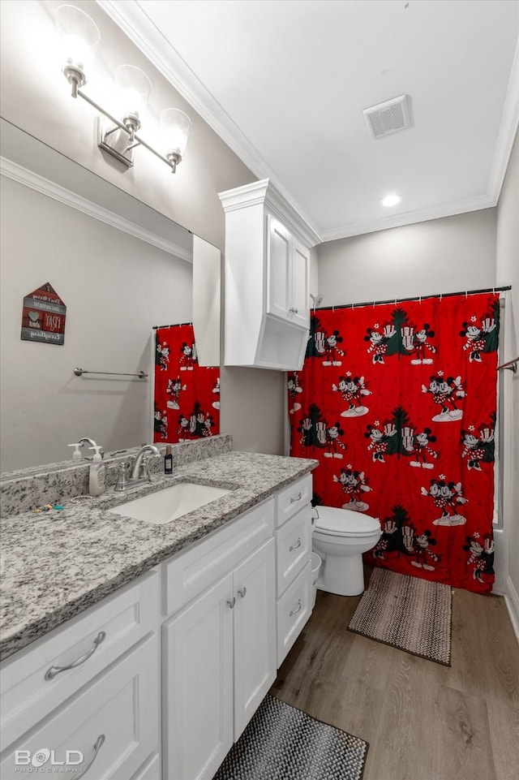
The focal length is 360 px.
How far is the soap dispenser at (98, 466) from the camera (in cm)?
123.1
